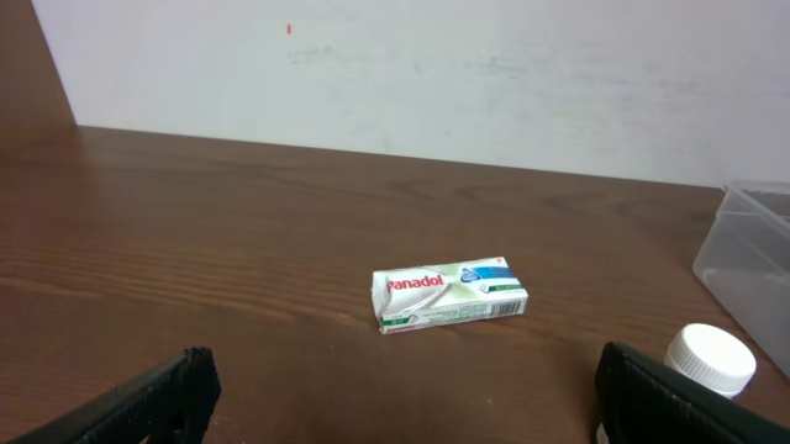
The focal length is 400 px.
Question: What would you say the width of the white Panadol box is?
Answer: roughly 4.9 centimeters

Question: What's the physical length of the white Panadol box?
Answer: roughly 12.3 centimeters

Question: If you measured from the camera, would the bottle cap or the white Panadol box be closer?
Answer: the bottle cap

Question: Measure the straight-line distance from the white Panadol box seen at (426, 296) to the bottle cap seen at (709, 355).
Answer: roughly 18.2 centimeters

